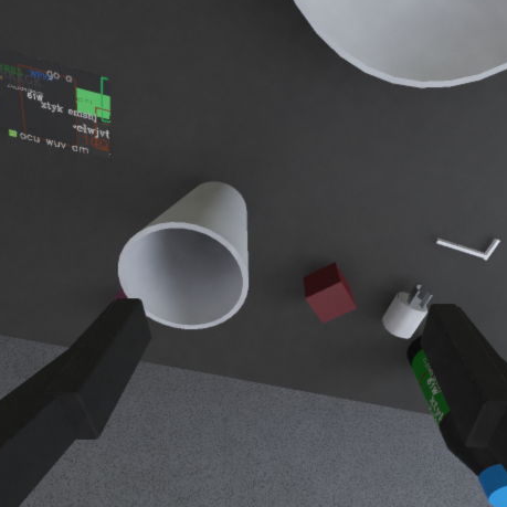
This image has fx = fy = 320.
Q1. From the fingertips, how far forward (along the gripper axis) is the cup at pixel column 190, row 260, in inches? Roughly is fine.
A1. About 4 inches.

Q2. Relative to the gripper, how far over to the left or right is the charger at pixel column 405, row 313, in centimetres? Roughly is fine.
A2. For the charger at pixel column 405, row 313: 10 centimetres to the right.

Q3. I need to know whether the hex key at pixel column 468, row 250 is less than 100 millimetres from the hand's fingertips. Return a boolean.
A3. false

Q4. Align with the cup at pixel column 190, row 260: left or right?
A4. Left, I think.

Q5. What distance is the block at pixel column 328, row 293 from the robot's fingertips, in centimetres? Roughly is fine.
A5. 16 centimetres in a straight line.

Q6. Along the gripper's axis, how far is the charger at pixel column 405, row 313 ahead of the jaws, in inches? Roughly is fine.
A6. Looks like 5 inches.

